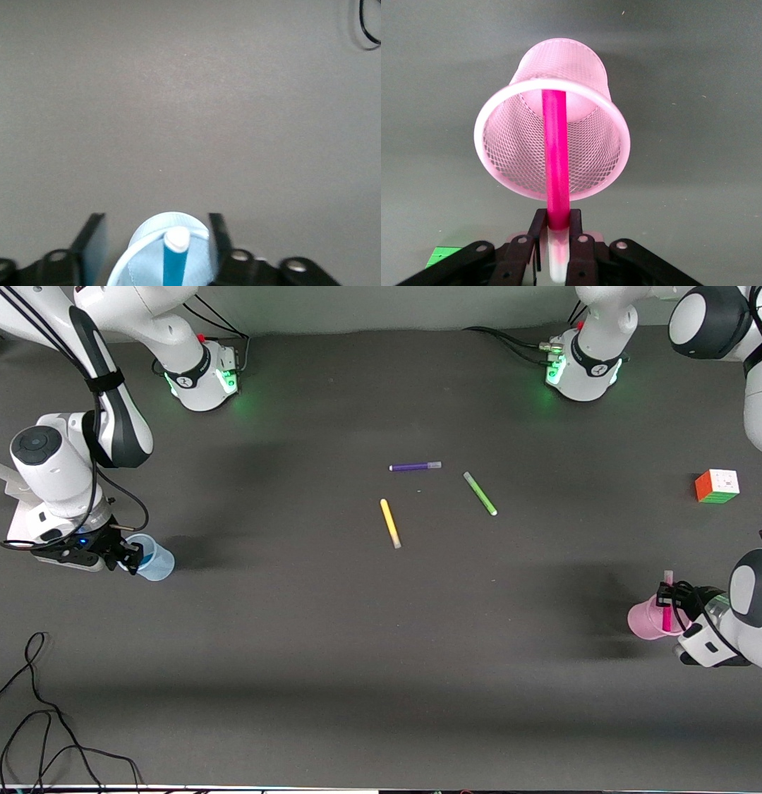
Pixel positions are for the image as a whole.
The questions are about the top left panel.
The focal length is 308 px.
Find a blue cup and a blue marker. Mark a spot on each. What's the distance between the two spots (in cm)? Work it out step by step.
Blue cup: pixel (132, 274), depth ≈ 24.9 cm
Blue marker: pixel (174, 270), depth ≈ 18.4 cm
Difference in the image plane ≈ 4.8 cm
Depth difference = 24.9 - 18.4 = 6.5 cm
Straight-line distance = sqrt(difference in the image plane^2 + depth difference^2) = sqrt(4.8^2 + 6.5^2) = 8.1 cm
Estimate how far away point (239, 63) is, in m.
0.308
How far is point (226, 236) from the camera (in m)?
0.133
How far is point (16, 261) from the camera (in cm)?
26.3
